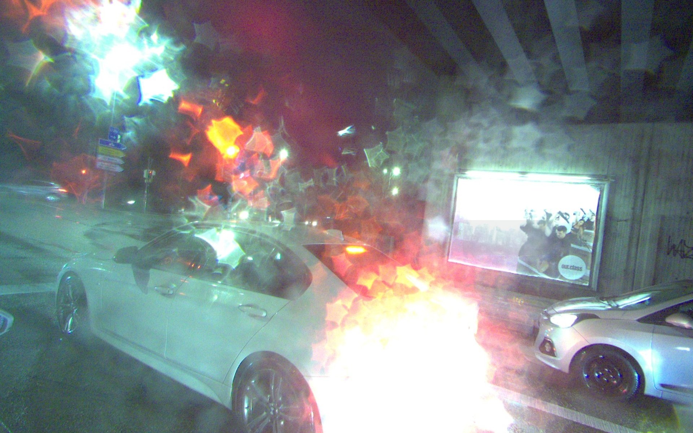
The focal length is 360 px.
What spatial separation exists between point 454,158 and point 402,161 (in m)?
25.0

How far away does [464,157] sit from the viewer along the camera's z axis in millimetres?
10867

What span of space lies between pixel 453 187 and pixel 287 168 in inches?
2605

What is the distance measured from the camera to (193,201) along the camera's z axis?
53876 millimetres

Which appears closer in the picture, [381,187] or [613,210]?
[613,210]

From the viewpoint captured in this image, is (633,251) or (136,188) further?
(136,188)

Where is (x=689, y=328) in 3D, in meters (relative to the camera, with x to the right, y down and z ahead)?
(3.37, 0.97, 3.51)

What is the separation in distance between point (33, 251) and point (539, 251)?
487 inches

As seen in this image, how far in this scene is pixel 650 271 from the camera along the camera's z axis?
861cm

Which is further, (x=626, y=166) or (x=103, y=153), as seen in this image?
(x=103, y=153)

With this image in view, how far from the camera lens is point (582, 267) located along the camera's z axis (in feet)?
30.1

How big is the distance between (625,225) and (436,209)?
4.77 metres

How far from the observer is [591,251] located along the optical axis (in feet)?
29.9

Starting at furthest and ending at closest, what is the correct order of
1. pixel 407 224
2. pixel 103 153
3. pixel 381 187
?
pixel 381 187 → pixel 103 153 → pixel 407 224

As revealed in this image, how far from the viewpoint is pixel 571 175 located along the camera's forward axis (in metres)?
8.91

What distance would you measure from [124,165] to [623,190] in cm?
2819

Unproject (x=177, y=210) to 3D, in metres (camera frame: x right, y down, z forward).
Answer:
(-14.87, -1.27, 31.02)

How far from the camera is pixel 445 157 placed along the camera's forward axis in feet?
36.6

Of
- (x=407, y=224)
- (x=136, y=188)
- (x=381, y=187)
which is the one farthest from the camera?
(x=136, y=188)

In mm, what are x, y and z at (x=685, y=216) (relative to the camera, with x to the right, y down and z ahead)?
(7903, -220, 8332)

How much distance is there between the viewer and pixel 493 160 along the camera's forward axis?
10446 mm

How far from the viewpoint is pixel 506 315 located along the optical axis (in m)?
7.07

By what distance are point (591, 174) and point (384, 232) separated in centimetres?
768
